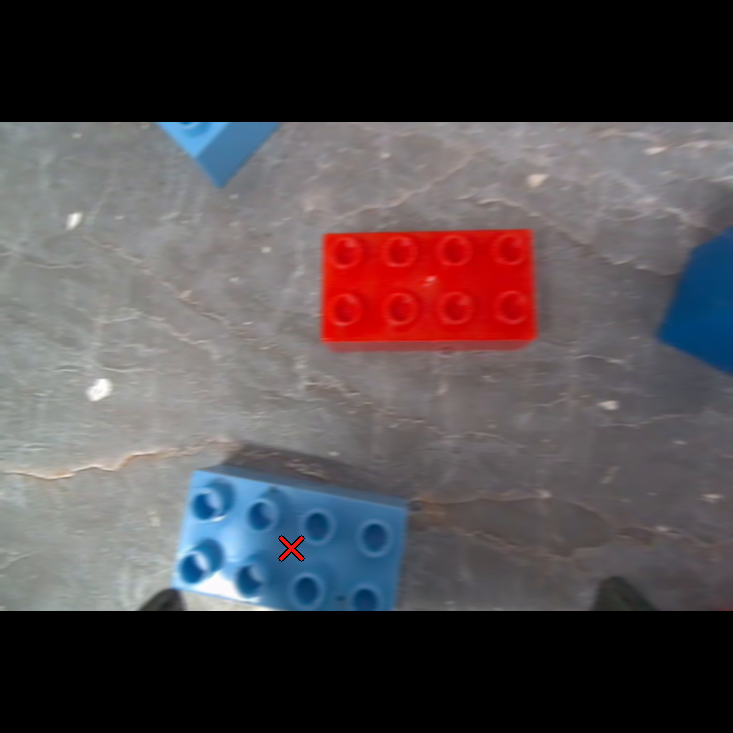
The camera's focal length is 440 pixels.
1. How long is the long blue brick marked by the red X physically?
Roughly 65 mm
